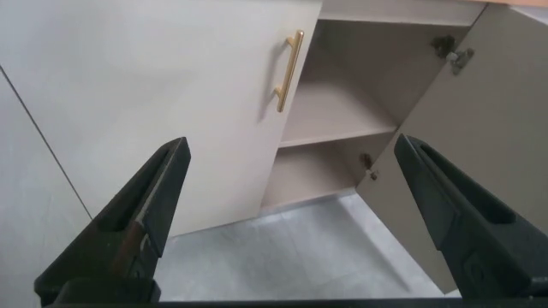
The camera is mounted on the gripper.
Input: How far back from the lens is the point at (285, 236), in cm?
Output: 95.3 cm
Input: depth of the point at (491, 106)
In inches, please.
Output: 22.2 in
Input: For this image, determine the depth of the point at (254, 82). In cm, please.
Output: 44.0 cm
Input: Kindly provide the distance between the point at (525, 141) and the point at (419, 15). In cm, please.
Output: 33.0 cm
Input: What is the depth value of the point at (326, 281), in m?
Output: 0.885 m
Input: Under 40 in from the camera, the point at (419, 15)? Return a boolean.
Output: true
